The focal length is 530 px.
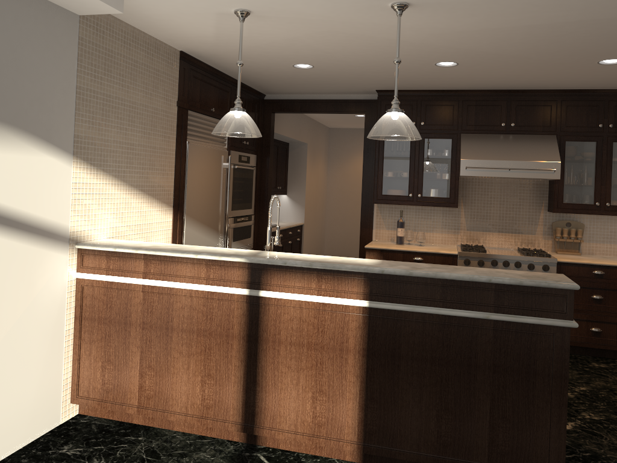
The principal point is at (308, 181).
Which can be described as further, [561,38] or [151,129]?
[151,129]

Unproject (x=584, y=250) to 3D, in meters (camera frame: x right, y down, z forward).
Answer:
(2.90, 0.73, 5.60)

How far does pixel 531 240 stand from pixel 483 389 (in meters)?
3.41

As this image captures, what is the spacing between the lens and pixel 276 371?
9.79 feet

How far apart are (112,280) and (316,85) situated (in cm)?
329

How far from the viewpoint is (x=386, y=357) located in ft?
9.29

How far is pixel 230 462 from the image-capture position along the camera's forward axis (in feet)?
9.43

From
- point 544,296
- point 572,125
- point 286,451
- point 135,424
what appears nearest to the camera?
point 544,296

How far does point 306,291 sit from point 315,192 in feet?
20.1

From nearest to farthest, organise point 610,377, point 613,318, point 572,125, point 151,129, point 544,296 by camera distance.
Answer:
point 544,296, point 151,129, point 610,377, point 613,318, point 572,125

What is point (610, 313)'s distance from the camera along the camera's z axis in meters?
4.98

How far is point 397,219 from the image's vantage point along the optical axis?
6.09m

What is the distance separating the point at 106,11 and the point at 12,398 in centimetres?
222

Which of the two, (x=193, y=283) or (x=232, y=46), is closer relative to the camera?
(x=193, y=283)

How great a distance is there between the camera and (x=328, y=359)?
291 cm

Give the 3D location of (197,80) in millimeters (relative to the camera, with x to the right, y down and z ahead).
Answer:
(-1000, -911, 4813)

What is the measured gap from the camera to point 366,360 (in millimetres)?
2858

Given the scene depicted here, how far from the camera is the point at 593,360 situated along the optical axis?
4.95m

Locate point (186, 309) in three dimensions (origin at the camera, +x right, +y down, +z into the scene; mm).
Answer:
(-718, 754, 3128)

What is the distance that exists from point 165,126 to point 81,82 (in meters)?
1.04

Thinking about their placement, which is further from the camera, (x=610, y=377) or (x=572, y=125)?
(x=572, y=125)

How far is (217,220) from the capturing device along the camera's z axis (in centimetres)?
531

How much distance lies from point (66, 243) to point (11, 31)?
125cm
